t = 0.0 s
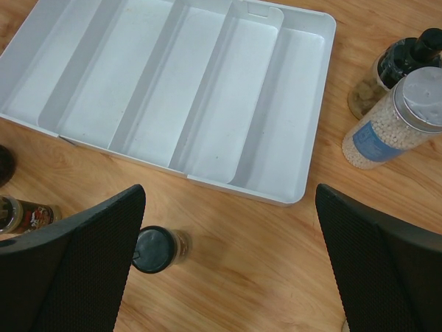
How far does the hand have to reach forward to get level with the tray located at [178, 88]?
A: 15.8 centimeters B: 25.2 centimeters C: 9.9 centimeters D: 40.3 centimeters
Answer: B
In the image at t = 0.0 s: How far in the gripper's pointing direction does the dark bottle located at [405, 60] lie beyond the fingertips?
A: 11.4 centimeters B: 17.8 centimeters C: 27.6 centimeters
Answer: B
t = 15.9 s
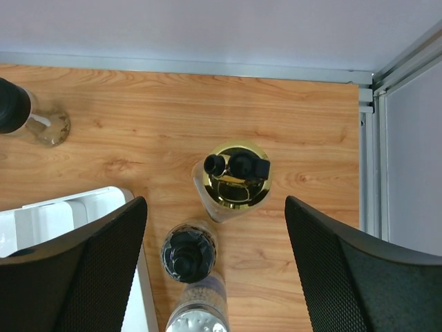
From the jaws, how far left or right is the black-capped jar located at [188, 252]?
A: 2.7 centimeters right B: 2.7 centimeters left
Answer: B
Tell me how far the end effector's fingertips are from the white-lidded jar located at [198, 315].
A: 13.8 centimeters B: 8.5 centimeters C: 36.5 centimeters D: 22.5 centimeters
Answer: A
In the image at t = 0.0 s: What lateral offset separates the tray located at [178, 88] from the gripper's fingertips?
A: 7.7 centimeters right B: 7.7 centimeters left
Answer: B
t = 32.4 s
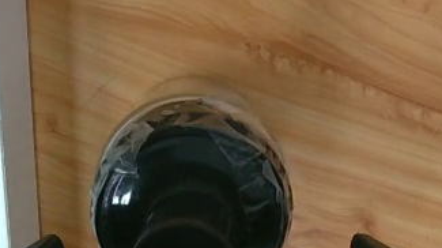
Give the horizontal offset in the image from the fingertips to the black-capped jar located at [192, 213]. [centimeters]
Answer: 0.3 centimeters left
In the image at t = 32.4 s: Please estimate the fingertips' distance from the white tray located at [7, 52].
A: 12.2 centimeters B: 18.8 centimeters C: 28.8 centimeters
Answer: A
